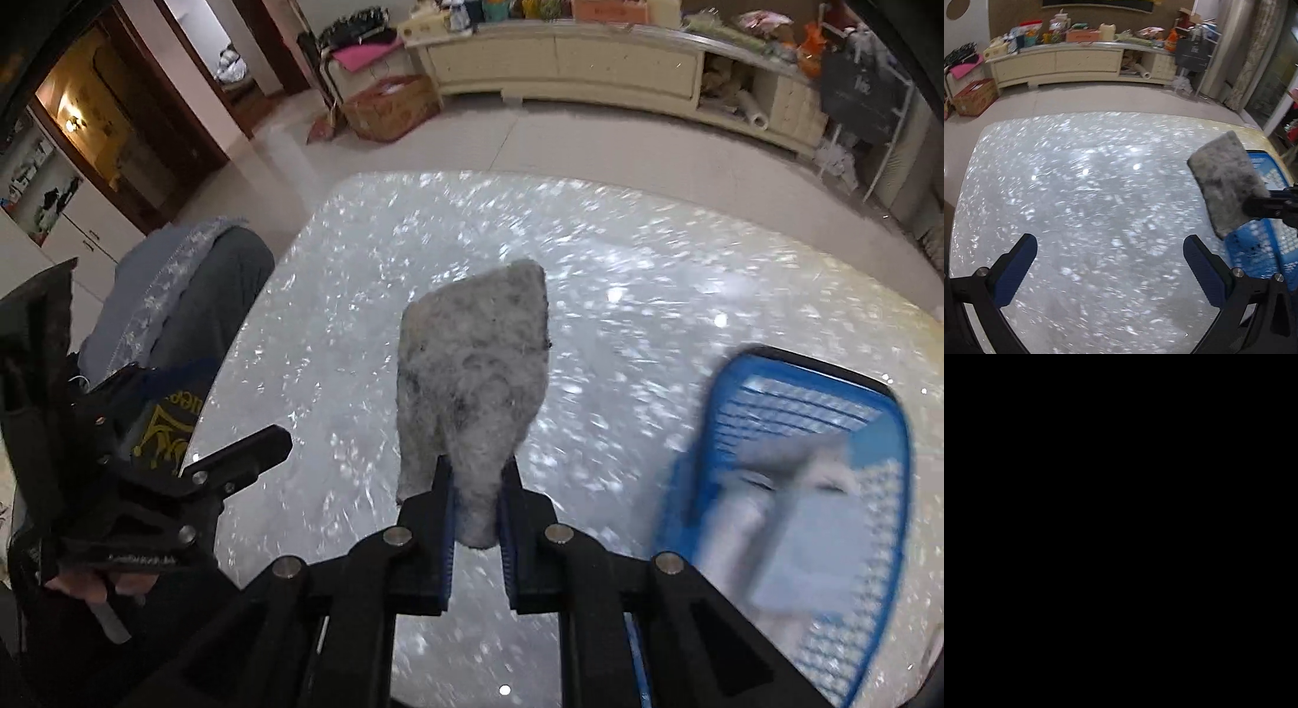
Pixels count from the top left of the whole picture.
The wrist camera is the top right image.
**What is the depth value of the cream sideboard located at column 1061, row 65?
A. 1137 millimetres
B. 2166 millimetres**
A. 1137 millimetres

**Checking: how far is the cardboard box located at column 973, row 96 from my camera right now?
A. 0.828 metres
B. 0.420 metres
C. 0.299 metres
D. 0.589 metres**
A. 0.828 metres

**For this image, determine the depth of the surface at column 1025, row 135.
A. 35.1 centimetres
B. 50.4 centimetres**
A. 35.1 centimetres

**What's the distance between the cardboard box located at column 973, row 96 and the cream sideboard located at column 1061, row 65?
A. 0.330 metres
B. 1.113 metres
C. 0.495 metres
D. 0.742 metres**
D. 0.742 metres

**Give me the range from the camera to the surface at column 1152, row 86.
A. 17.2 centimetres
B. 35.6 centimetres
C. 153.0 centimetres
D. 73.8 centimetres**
C. 153.0 centimetres

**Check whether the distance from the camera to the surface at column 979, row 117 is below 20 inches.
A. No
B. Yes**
A. No

